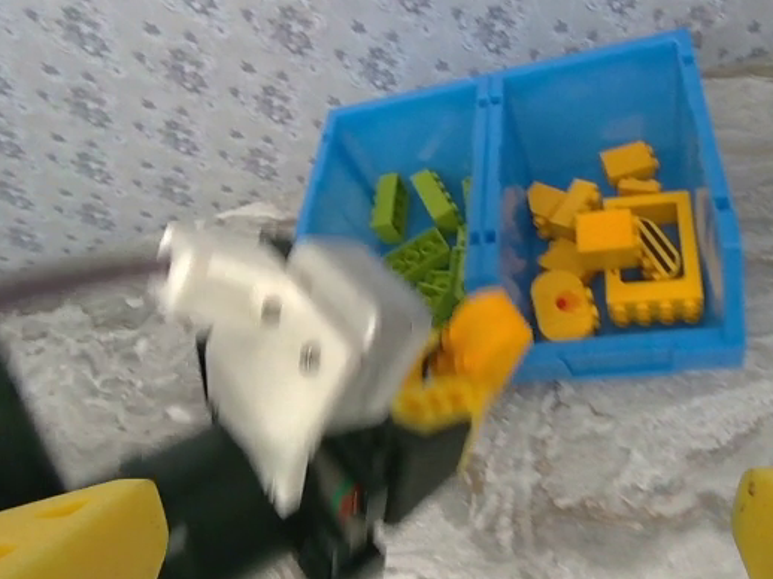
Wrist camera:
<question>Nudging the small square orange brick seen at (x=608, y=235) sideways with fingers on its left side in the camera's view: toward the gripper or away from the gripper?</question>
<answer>away from the gripper</answer>
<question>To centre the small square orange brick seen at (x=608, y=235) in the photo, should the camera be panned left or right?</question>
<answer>right</answer>
